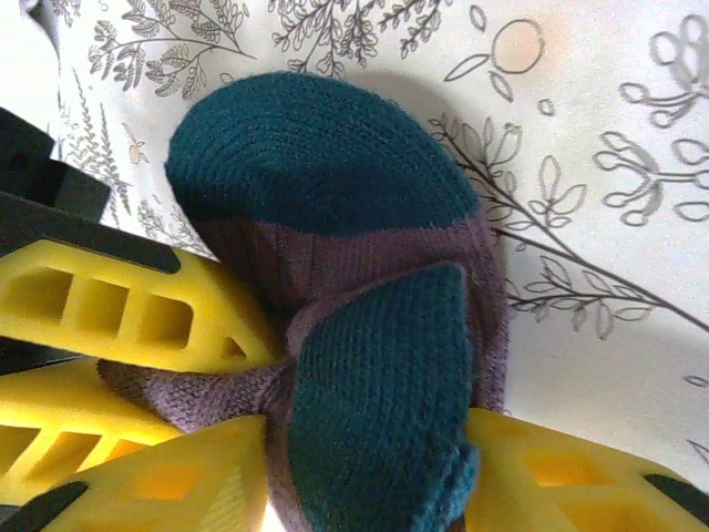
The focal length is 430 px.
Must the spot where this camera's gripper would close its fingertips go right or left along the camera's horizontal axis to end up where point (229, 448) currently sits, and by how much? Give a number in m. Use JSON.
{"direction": "left", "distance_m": 0.023}

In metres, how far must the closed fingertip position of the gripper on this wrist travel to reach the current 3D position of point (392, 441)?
0.028

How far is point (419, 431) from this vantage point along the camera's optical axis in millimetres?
65

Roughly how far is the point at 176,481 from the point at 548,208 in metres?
0.081

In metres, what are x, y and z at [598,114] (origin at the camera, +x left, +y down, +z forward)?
(-0.040, -0.025, 0.071)

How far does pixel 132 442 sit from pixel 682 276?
0.111 meters

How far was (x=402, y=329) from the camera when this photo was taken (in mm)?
72

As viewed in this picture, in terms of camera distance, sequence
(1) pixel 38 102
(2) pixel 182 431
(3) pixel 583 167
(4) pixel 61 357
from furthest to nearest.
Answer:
1. (1) pixel 38 102
2. (4) pixel 61 357
3. (2) pixel 182 431
4. (3) pixel 583 167

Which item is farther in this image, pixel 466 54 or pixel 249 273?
pixel 249 273

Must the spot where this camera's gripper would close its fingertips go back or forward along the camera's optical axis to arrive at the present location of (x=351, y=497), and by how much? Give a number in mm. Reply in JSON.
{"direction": "back", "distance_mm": 25}

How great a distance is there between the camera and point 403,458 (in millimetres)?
65

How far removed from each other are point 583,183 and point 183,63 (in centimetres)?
12.7

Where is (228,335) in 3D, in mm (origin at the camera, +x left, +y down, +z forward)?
(28, 15, 95)

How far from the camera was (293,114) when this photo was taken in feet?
0.285

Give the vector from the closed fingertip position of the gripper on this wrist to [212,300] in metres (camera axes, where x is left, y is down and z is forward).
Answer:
(0.033, -0.028, 0.000)

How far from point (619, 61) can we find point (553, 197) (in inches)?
0.92

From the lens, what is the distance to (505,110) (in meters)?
0.080

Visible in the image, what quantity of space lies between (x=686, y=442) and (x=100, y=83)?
0.226 meters

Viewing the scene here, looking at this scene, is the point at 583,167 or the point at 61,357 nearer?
the point at 583,167

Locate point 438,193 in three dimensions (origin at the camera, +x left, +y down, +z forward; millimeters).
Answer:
(-15, -13, 80)

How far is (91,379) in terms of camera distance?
0.107 metres

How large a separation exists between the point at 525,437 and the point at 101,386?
0.317ft

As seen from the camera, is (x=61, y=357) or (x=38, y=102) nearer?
(x=61, y=357)

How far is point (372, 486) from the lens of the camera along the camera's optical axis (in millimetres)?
67

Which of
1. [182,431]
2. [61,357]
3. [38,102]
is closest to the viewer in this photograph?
[182,431]

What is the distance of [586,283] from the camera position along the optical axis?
79mm

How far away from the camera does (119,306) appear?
0.091 meters
